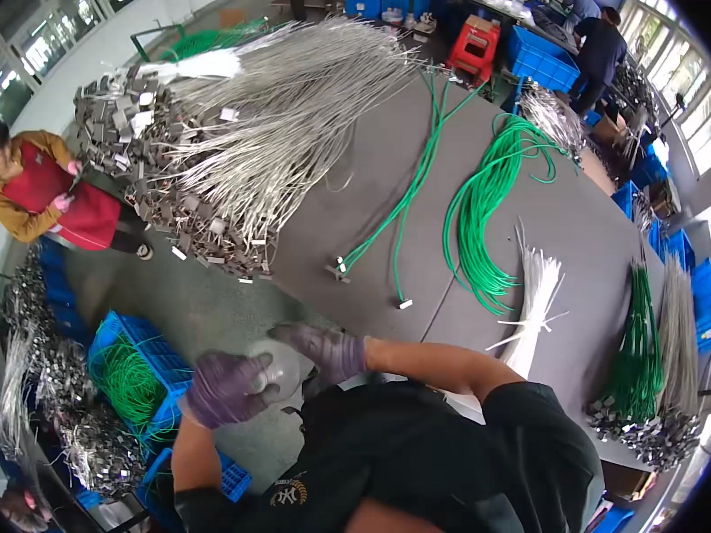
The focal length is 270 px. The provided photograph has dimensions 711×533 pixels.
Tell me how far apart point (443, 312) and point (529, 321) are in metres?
0.243

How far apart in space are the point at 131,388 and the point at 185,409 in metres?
1.199

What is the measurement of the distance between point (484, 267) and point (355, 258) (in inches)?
13.42

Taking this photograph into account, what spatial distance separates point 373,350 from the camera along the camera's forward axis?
1.396 feet

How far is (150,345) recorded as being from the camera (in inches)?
43.17

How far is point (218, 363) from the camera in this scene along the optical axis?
26.9 centimetres

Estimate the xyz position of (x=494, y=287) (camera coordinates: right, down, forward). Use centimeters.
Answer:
(36.4, 5.5, 65.2)

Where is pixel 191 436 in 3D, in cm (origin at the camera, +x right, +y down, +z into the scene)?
(-20.6, 22.0, 25.3)

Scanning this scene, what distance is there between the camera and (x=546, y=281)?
622 mm

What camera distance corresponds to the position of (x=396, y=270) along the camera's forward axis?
2.153 ft

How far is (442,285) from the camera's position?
2.165 ft

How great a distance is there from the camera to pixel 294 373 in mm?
390

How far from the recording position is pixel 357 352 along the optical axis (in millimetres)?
433

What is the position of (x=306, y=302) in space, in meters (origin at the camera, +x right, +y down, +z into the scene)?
(-0.129, 0.095, 0.712)

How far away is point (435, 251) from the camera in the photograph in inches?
27.17

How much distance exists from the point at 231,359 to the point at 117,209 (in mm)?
1340

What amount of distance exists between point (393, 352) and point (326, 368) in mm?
107

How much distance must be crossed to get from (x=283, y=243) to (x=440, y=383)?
52.7cm
